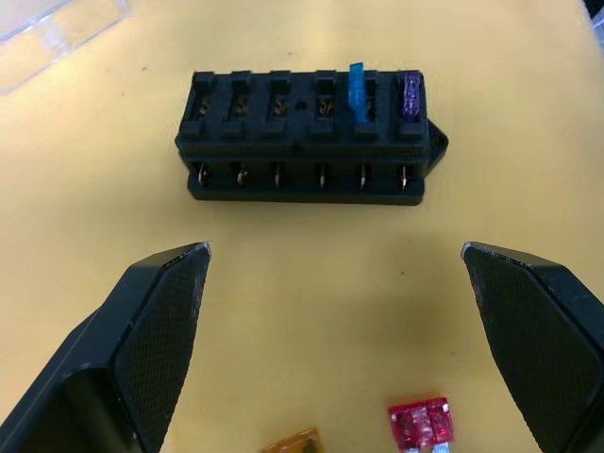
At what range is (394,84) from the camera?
0.13 m

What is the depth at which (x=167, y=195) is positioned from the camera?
15.3 centimetres

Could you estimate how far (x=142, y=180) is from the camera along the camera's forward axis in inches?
6.16

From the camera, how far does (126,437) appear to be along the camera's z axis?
6.1 centimetres

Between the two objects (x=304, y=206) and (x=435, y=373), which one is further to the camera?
(x=304, y=206)

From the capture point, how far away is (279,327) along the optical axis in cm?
12.4

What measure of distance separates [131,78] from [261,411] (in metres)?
0.16

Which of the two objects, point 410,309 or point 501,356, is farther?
point 410,309

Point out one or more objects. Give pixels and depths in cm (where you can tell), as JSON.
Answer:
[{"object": "blue fuse", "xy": [358, 90], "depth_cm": 12.7}, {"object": "clear cover", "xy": [58, 33]}, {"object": "purple fuse", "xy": [411, 92], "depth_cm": 12.7}, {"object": "black fuse box", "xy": [308, 142], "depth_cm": 12.6}, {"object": "red fuse", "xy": [421, 421], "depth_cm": 10.5}]

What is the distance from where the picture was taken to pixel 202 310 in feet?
0.42

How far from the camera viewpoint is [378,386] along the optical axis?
0.11 meters

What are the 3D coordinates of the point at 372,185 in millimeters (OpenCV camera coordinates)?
(25, -14, 137)

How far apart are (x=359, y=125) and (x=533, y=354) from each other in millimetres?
82

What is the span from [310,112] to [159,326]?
3.53 inches

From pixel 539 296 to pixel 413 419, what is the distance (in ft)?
0.19

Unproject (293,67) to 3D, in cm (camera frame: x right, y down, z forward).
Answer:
(-0.4, -7.2, 17.3)

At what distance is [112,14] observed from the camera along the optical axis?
0.20m

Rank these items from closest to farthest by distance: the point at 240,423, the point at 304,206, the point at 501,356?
the point at 501,356, the point at 240,423, the point at 304,206
